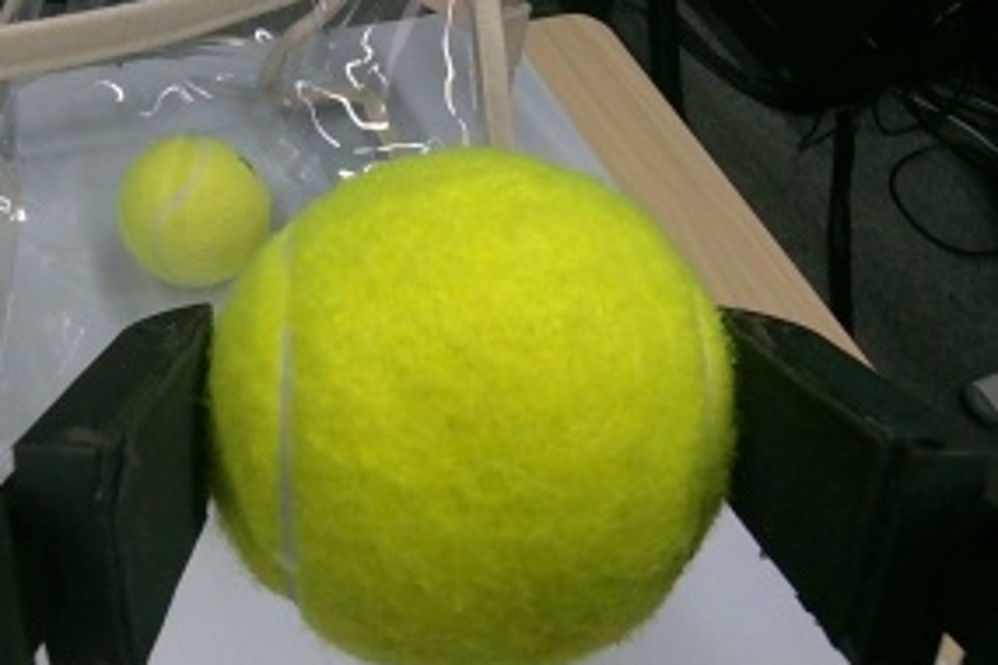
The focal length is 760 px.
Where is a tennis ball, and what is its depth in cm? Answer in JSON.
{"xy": [474, 372], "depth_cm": 7.2}
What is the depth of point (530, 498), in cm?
7.2
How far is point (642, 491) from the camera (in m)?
0.075
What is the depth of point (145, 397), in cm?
7.4
